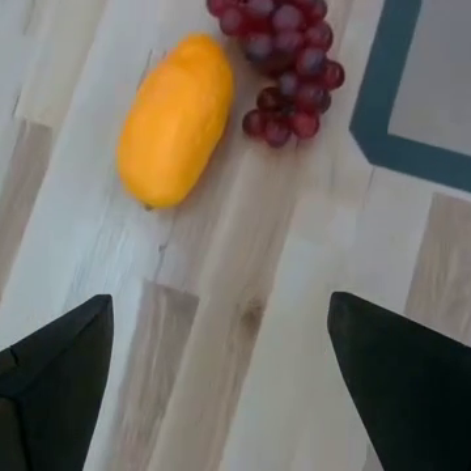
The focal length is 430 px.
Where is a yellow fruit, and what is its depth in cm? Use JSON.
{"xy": [175, 119], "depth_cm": 25.5}
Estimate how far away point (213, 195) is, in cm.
29.4
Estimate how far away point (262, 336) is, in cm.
28.1
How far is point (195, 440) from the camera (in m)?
0.275
